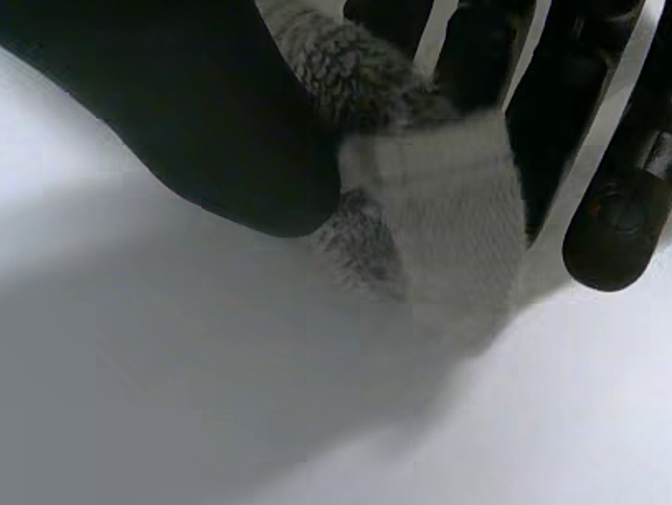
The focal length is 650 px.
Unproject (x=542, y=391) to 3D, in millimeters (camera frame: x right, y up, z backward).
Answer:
(64, -44, -197)

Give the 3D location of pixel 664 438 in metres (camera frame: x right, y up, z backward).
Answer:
(0.115, -0.065, -0.215)

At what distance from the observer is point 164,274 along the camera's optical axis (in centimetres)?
15.9

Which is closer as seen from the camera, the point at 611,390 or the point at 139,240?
the point at 139,240

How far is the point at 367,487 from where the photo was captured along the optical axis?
0.154 meters

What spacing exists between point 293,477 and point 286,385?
0.022 metres

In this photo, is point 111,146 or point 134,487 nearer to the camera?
point 134,487

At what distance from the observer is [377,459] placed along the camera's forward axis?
0.521 ft

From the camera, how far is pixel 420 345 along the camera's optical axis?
181 mm

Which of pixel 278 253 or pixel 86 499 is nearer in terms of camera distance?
pixel 86 499

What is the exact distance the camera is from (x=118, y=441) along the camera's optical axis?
5.31 inches

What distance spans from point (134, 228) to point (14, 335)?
3.7 centimetres

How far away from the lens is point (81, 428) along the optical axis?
13.4 centimetres

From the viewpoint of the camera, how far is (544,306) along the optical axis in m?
0.212

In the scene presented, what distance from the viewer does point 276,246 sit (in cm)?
17.6

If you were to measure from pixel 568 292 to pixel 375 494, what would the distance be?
109 mm

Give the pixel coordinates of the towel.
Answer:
(438, 212)
